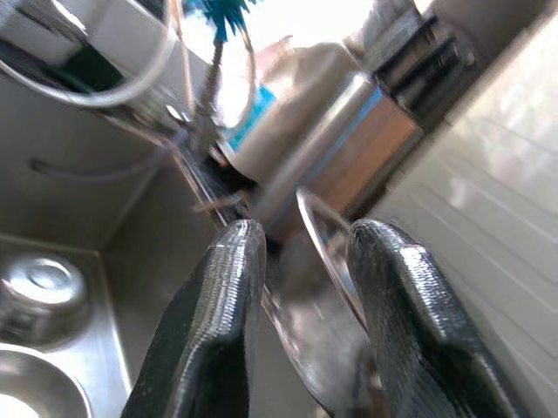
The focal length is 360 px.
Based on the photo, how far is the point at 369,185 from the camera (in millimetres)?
447

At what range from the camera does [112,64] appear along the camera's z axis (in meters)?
0.468

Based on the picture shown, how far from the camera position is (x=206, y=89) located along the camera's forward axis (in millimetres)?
374

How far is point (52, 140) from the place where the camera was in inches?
17.26

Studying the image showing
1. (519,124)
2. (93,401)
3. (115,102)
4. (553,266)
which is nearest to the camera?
(93,401)

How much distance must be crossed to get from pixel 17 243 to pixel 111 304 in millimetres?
152

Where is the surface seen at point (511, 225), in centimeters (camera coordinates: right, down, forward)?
(38.5, 3.3, 58.0)

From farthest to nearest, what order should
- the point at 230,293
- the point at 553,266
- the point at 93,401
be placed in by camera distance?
1. the point at 553,266
2. the point at 93,401
3. the point at 230,293

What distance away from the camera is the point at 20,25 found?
0.389m

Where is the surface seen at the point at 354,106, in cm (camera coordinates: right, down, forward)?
(8.5, -11.9, 41.1)

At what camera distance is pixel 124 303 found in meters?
0.480

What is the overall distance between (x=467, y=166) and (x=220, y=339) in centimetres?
69.9

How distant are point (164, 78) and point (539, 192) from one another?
62.6 cm

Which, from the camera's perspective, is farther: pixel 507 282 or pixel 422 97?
pixel 507 282

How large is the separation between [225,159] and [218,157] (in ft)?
0.038

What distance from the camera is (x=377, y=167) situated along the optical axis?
439 millimetres

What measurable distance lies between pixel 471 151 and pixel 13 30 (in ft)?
2.357

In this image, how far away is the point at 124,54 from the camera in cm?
46.9

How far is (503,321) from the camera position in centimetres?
54.9

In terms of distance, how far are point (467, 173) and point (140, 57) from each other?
1.929ft

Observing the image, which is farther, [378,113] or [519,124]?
[519,124]

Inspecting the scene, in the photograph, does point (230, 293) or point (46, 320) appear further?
point (46, 320)

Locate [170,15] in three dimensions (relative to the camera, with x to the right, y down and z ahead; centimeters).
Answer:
(-15.8, -26.9, 48.4)
